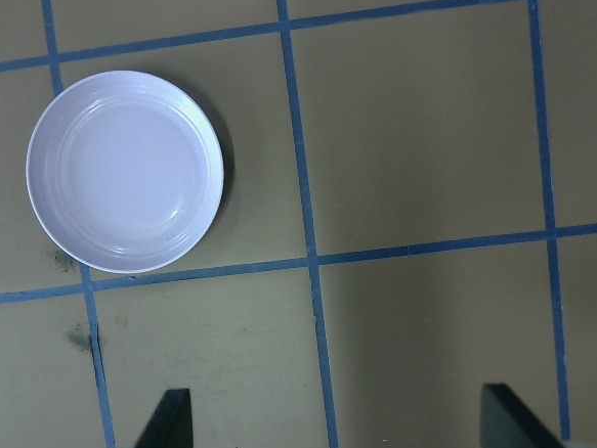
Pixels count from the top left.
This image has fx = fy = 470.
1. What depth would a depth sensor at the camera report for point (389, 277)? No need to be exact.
0.48 m
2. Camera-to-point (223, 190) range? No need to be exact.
0.49 m
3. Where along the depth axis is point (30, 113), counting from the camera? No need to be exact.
0.49 m
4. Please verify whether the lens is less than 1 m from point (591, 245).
yes
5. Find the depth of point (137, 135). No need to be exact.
0.48 m
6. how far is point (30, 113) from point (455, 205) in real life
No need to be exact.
0.45 m
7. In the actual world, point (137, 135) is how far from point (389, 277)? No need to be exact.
0.30 m
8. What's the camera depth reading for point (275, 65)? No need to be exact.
0.47 m
